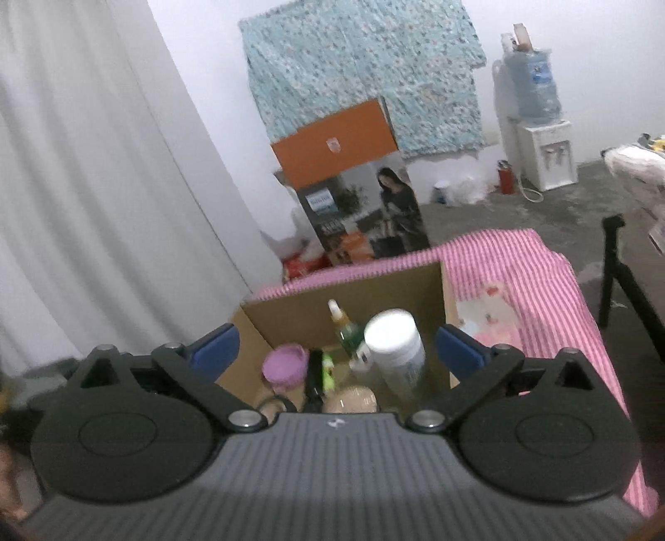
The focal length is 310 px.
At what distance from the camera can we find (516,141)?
4.795ft

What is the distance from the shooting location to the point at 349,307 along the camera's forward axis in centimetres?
43.1

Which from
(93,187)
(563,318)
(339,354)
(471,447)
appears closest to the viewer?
(471,447)

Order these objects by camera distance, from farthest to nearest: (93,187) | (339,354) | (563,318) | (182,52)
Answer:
1. (182,52)
2. (93,187)
3. (339,354)
4. (563,318)

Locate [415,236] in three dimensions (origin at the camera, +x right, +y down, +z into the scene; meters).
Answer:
(0.342, -0.073, 1.299)

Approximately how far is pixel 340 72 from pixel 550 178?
1.292 metres

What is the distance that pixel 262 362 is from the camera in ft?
1.610

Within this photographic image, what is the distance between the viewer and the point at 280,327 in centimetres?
48.6

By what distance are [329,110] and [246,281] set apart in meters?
1.105

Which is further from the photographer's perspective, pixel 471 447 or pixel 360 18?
pixel 360 18

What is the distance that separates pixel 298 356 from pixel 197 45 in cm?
165.1

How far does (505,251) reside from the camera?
477 millimetres

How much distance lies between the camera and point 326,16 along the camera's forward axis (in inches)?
53.60

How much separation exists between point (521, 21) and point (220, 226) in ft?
6.568

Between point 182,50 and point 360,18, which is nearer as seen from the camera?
point 182,50

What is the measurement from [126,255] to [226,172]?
0.614 meters

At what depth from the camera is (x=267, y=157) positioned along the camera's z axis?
1.752 metres

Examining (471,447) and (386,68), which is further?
(386,68)

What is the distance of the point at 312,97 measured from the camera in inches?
65.11

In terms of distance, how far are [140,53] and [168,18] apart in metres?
0.233

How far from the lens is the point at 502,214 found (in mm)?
1406

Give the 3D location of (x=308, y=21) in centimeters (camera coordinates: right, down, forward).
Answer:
(-14.9, -131.3, 139.7)

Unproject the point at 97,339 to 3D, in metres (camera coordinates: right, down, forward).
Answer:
(-0.917, 0.330, 0.915)
